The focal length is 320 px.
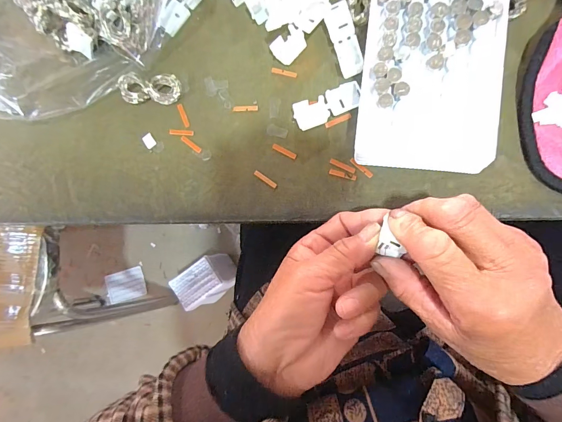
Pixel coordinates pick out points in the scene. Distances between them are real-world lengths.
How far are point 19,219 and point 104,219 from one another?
0.271ft

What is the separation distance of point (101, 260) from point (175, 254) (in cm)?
26.8

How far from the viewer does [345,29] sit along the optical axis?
0.881ft

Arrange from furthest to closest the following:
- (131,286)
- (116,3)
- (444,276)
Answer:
1. (131,286)
2. (116,3)
3. (444,276)

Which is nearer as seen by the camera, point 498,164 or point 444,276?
point 444,276

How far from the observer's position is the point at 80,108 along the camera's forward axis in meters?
0.306

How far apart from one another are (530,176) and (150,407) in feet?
1.048

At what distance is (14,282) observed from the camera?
538mm

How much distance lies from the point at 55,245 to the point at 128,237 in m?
0.486

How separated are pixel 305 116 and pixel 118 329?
1040 millimetres

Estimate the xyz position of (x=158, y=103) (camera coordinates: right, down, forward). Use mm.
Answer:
(-107, -93, 300)

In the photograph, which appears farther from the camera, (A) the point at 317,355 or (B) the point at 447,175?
(B) the point at 447,175

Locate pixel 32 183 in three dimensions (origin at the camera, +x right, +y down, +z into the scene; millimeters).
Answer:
(-225, -24, 312)

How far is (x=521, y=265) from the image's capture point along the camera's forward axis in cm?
15.5

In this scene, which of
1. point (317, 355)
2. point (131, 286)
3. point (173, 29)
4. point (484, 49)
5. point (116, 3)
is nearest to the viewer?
point (317, 355)

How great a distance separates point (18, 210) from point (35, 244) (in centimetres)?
32.8

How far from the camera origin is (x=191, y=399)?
0.221 meters

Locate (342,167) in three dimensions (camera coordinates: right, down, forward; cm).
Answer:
(5.1, -3.4, 26.1)

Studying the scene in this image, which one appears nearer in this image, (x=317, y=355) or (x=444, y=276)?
(x=444, y=276)

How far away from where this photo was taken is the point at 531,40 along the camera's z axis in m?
0.249

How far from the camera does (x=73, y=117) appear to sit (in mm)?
314

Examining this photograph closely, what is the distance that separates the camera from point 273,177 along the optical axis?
272 mm

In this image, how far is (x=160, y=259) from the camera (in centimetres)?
103.7
